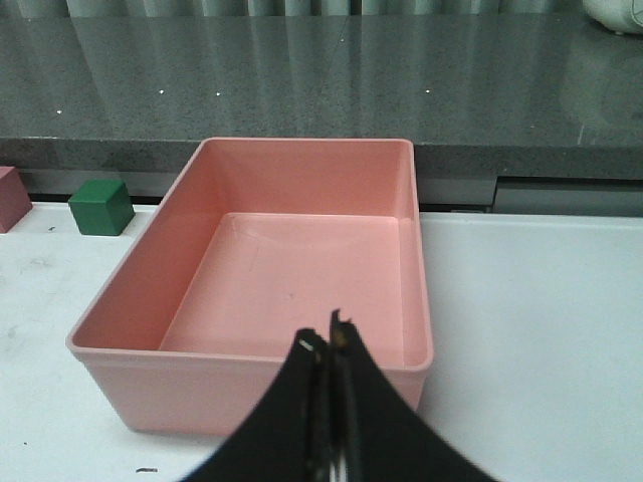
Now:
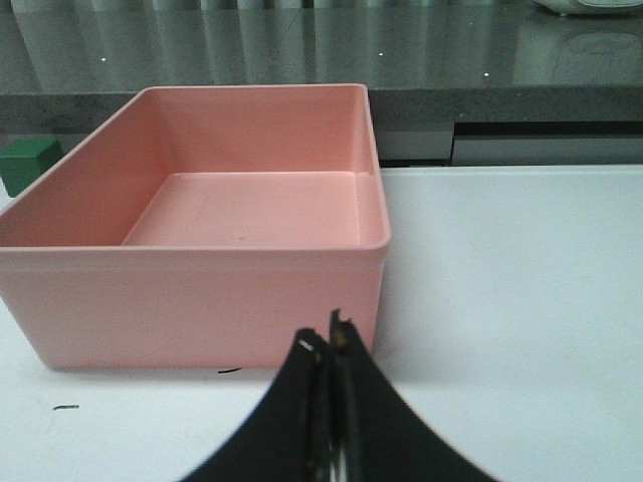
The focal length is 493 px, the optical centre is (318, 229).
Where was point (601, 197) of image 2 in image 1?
[639, 261]
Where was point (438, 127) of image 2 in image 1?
[481, 177]
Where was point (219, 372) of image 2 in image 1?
hidden
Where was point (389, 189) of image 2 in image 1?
[431, 237]
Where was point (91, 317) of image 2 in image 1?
[169, 399]
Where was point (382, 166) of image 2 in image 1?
[423, 213]
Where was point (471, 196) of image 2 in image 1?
[510, 253]
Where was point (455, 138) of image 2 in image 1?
[498, 186]
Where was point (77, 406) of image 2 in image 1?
[156, 469]
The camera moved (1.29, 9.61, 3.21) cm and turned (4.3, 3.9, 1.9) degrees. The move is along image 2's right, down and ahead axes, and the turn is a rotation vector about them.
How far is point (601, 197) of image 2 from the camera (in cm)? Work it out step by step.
Match in image 1: (639, 261)
Lens distortion: small
Without the rotation = (639, 261) rotated by (-4.3, -3.9, -1.9) degrees = (597, 287)
Parallax in y = 287 - 197 = 90 px
Pixels from centre = 287 - 229 = 58 px
Depth = (focal length · move down - pixels from centre · move ahead) / parallax = (493 · 9.61 - 58 · 3.21) / 90 = (4737.73 - 186.18) / 90 = 4551.55 / 90 = 50.6 cm
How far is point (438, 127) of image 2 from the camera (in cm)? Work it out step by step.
Match in image 1: (481, 177)
Lens distortion: small
Without the rotation = (481, 177) rotated by (-4.3, -3.9, -1.9) degrees = (443, 210)
Parallax in y = 210 - 127 = 83 px
Pixels from centre = 210 - 229 = -19 px
Depth = (focal length · move down - pixels from centre · move ahead) / parallax = (493 · 9.61 - (-19) · 3.21) / 83 = (4737.73 - (-60.99)) / 83 = 4798.72 / 83 = 57.8 cm
